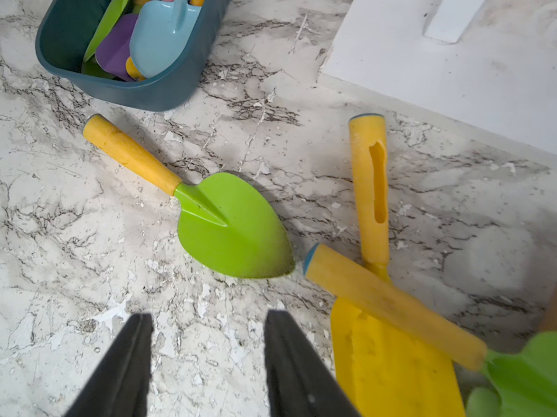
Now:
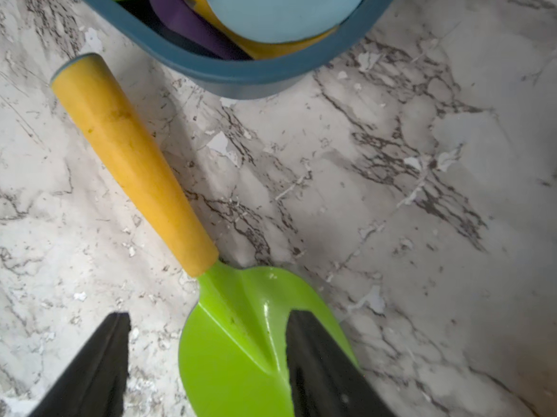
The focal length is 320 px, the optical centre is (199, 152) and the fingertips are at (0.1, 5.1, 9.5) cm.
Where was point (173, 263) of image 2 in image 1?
[164, 199]
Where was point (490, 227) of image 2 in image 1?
[300, 114]
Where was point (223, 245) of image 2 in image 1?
[186, 179]
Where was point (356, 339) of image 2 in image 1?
[263, 190]
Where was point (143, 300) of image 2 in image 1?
[154, 225]
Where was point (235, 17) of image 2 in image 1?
[153, 71]
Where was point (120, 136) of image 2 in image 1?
[119, 140]
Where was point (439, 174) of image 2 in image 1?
[270, 104]
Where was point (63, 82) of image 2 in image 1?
[87, 128]
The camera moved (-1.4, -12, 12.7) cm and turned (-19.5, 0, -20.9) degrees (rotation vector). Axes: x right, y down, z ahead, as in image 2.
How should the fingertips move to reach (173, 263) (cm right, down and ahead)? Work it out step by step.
In image 1: (164, 199)
Lens distortion: small
With the camera's turn undone = (164, 199) rotated by (19.5, 0, 20.9) degrees = (169, 75)
Shift in y = 75 - 263 = -188 px
Pixels from centre = 75 - 152 = -77 px
Depth = (focal length * move down - pixels from centre * move ahead) / shift = (320 * (-12) - (-77) * 12.7) / (-188) = (-3840 - (-977.9)) / (-188) = -2862.1 / (-188) = 15.2 cm
Right of the camera ~ -1.2 cm
Down from the camera ~ 4.9 cm
Offset = (right, down, depth) - fingertips = (-1.2, 4.9, 15.2) - (0.1, 5.1, 9.5) = (-1.3, -0.2, 5.7) cm
Between the fingers? no
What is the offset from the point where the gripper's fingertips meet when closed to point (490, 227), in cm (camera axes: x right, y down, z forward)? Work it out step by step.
In image 1: (300, 114)
Lens distortion: small
With the camera's turn undone = (300, 114) rotated by (19.5, 0, 20.9) degrees = (337, 41)
Shift in y = 41 - 227 = -186 px
Pixels from centre = 41 - 152 = -111 px
Depth = (focal length * move down - pixels from centre * move ahead) / shift = (320 * (-12) - (-111) * 12.7) / (-186) = (-3840 - (-1409.7)) / (-186) = -2430.3 / (-186) = 13.1 cm
Right of the camera ~ 12.0 cm
Down from the camera ~ 2.9 cm
Offset = (right, down, depth) - fingertips = (12.0, 2.9, 13.1) - (0.1, 5.1, 9.5) = (11.9, -2.2, 3.6) cm
Between the fingers? no
